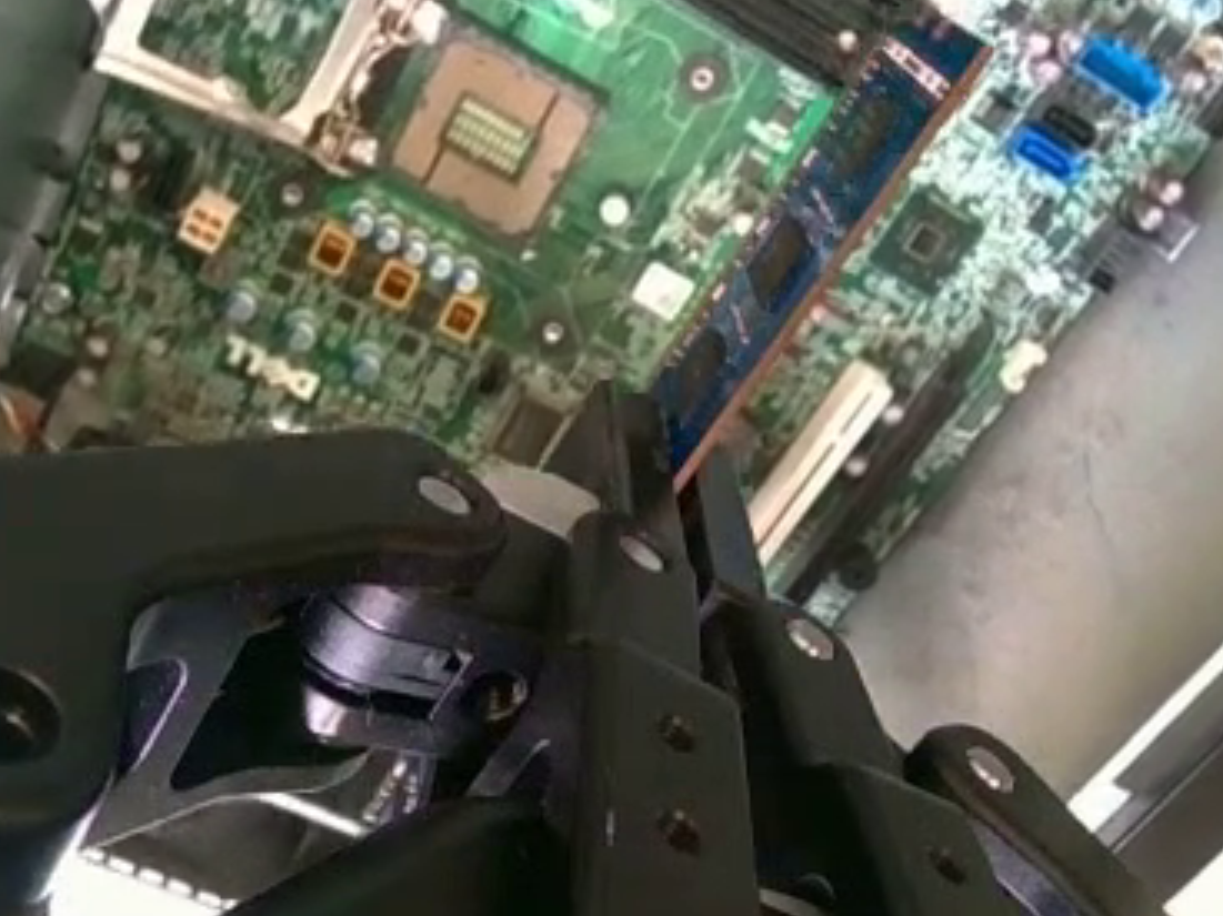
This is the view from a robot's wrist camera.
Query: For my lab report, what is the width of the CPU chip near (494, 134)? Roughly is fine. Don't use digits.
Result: thirty-nine millimetres
